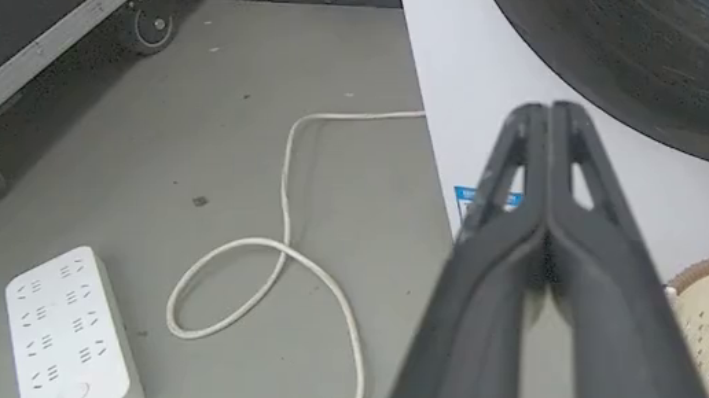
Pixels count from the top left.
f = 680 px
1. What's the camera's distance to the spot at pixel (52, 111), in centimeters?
The spot at pixel (52, 111) sits about 122.2 cm away.
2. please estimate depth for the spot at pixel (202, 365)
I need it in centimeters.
The spot at pixel (202, 365) sits about 77.3 cm away.
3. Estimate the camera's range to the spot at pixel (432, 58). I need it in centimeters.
54.0 cm.
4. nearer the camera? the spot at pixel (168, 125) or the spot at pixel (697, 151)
It's the spot at pixel (697, 151).
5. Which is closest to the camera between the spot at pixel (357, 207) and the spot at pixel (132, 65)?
Should be the spot at pixel (357, 207).
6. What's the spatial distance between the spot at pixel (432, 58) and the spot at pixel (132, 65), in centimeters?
About 85.8 cm apart.
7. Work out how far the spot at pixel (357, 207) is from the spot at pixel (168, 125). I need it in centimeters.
About 38.5 cm apart.
